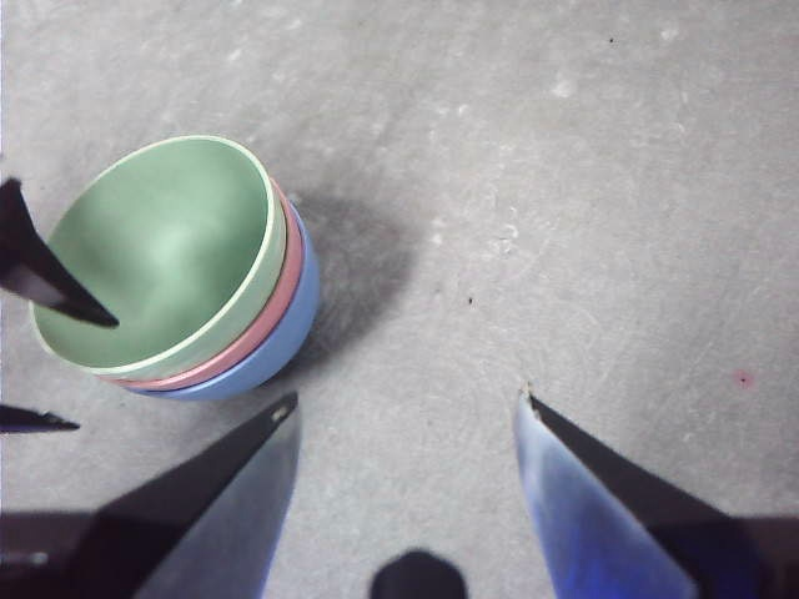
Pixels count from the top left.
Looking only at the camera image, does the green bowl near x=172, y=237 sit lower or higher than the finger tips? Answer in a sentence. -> The green bowl near x=172, y=237 is higher in the camera image.
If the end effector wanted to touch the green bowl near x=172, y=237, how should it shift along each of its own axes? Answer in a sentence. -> Move 6.3 inches to the left, 1.1 inches down and 10.0 inches forward.
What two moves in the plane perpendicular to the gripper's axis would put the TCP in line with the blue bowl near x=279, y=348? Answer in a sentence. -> Aligning the claw with the blue bowl near x=279, y=348 in the tool frame takes 2.9 inches to the left and 2.8 inches down.
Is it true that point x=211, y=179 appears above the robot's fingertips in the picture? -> Yes.
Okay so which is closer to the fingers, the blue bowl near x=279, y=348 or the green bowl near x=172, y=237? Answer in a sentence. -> Closer one's the blue bowl.
